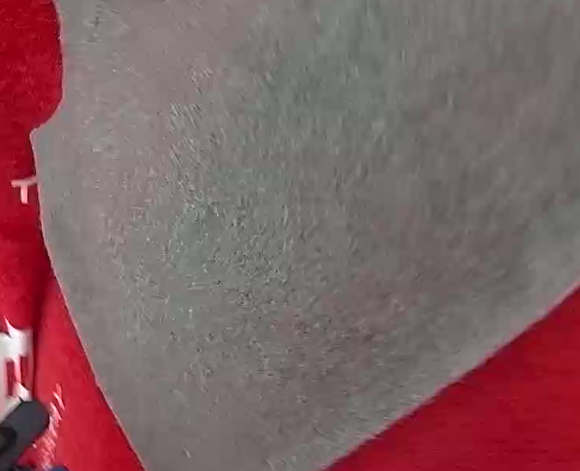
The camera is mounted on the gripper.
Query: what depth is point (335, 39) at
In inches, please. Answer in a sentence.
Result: I'd say 4.5 inches.
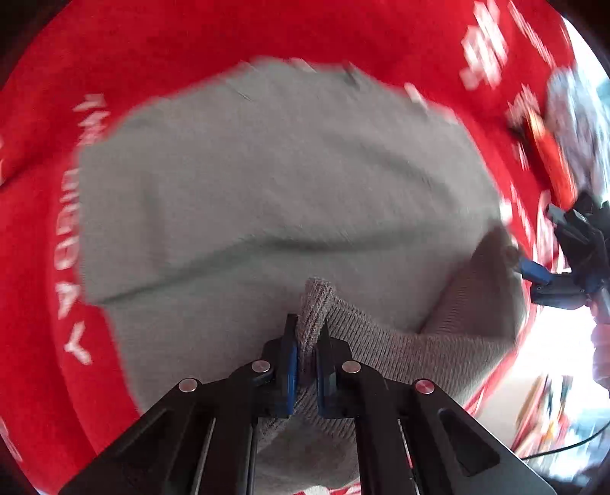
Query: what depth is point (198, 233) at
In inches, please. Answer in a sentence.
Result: I'd say 5.4 inches.
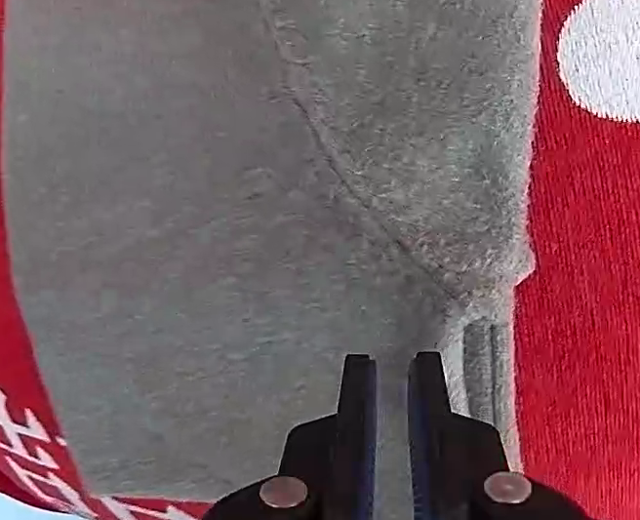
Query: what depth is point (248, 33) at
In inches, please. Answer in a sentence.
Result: I'd say 7.3 inches.
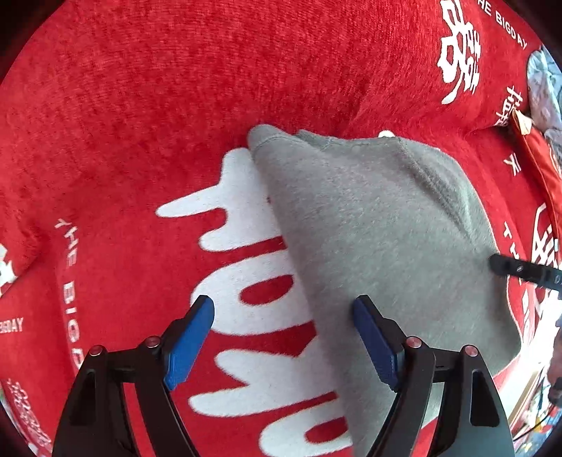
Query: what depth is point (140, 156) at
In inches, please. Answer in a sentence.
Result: I'd say 6.5 inches.
